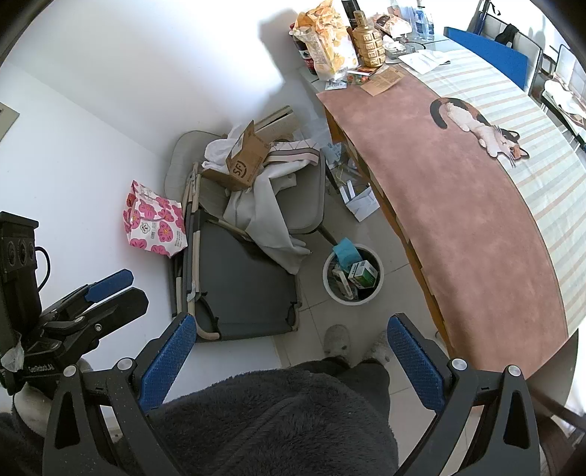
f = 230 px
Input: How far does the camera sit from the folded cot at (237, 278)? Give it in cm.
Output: Its depth is about 82.5 cm.
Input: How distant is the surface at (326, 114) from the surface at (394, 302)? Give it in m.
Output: Straight line: 0.891 m.
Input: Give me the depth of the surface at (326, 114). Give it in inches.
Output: 26.8 in, roughly.
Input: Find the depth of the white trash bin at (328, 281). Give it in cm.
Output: Roughly 94.4 cm from the viewpoint.
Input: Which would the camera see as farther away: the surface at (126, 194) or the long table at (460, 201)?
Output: It's the surface at (126, 194).
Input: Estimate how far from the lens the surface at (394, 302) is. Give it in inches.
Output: Roughly 40.2 in.
